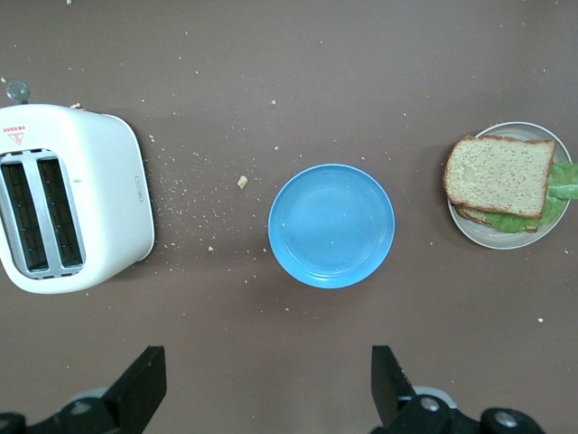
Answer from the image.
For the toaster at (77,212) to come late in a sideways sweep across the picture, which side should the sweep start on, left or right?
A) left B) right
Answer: B
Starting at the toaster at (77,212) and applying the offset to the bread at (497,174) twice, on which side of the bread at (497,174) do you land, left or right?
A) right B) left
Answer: A
